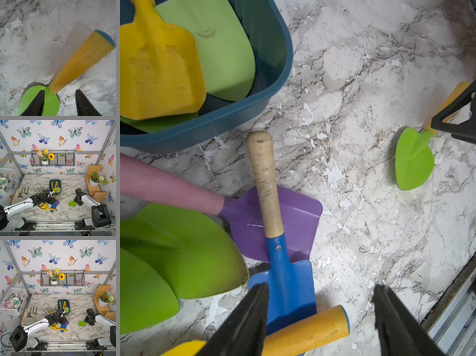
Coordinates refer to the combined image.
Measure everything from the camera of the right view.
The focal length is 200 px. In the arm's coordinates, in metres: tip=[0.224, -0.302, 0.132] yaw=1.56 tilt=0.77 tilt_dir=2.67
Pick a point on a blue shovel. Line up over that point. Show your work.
Blue shovel: at (291, 289)
Spot straight below the gripper: (276, 261)
Offset right in the image ≈ 0.017 m
Offset up in the image ≈ -0.027 m
Image right, in the arm's axes = (cos(yaw), sin(yaw)) = (cos(1.56), sin(1.56)) = (0.011, 1.000)
Image up, in the arm's axes = (-sin(yaw), cos(yaw)) = (-1.000, 0.011)
Move = offset right × image right + offset up × image up = 0.017 × (0.011, 1.000) + (-0.027) × (-1.000, 0.011) = (0.027, 0.017) m
Goal = tip + move = (0.224, -0.302) + (0.027, 0.017) = (0.251, -0.285) m
Distance to move = √(0.027² + 0.017²) = 0.032 m
Already lined up (within 0.02 m)? 0.032 ≥ 0.02, so no
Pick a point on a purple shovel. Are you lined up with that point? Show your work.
Purple shovel: at (300, 221)
Spot straight below the gripper: (276, 261)
Offset right in the image ≈ 0.027 m
Offset up in the image ≈ 0.034 m
Image right, in the arm's axes = (cos(yaw), sin(yaw)) = (cos(1.56), sin(1.56)) = (0.011, 1.000)
Image up, in the arm's axes = (-sin(yaw), cos(yaw)) = (-1.000, 0.011)
Move = offset right × image right + offset up × image up = 0.027 × (0.011, 1.000) + 0.034 × (-1.000, 0.011) = (-0.034, 0.027) m
Goal = tip + move = (0.224, -0.302) + (-0.034, 0.027) = (0.190, -0.275) m
Distance to move = √((-0.034)² + 0.027²) = 0.043 m
Lined up (within 0.02 m)? 0.043 ≥ 0.02, so no
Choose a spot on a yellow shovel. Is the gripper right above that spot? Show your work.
Yellow shovel: at (153, 67)
Spot straight below the gripper: (276, 261)
Offset right in the image ≈ -0.114 m
Offset up in the image ≈ 0.157 m
Image right, in the arm's axes = (cos(yaw), sin(yaw)) = (cos(1.56), sin(1.56)) = (0.011, 1.000)
Image up, in the arm's axes = (-sin(yaw), cos(yaw)) = (-1.000, 0.011)
Move = offset right × image right + offset up × image up = -0.114 × (0.011, 1.000) + 0.157 × (-1.000, 0.011) = (-0.158, -0.112) m
Goal = tip + move = (0.224, -0.302) + (-0.158, -0.112) = (0.066, -0.414) m
Distance to move = √((-0.158)² + (-0.112)²) = 0.194 m
Lined up (within 0.02 m)? 0.194 ≥ 0.02, so no
